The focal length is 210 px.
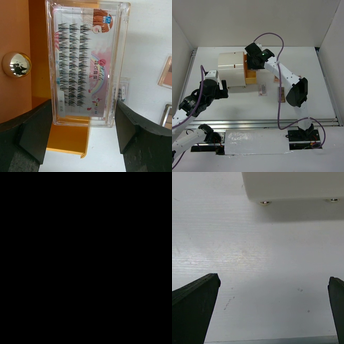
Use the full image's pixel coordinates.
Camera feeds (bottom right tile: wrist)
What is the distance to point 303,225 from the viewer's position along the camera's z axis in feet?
1.20

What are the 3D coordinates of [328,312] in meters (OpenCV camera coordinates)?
(0.126, 0.098, 0.354)

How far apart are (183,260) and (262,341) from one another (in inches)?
7.64

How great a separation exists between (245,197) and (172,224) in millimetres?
135

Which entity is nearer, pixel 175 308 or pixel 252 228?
pixel 175 308

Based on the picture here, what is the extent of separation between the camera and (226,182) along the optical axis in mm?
373

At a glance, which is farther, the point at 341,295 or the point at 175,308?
the point at 341,295

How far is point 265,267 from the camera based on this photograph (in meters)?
0.36

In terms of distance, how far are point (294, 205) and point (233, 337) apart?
0.837 ft

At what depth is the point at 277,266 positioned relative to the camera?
0.36m

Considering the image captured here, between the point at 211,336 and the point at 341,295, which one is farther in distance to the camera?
the point at 211,336

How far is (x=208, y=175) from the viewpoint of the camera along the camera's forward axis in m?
0.37

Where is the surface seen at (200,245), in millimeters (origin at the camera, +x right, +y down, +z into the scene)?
(-97, -22, 366)

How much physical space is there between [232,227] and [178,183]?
0.12 m

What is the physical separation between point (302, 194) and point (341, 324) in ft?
0.57

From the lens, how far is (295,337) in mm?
353

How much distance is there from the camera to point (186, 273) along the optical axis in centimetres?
36.3

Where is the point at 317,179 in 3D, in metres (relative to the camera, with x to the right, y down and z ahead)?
(0.063, -0.083, 0.213)

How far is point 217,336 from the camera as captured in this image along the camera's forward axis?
355mm

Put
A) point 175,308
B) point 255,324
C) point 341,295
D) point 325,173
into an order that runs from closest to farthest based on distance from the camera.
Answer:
point 175,308 → point 341,295 → point 325,173 → point 255,324

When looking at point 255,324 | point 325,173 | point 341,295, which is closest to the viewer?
point 341,295

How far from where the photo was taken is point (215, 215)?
0.37m

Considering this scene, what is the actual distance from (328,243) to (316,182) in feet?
0.55
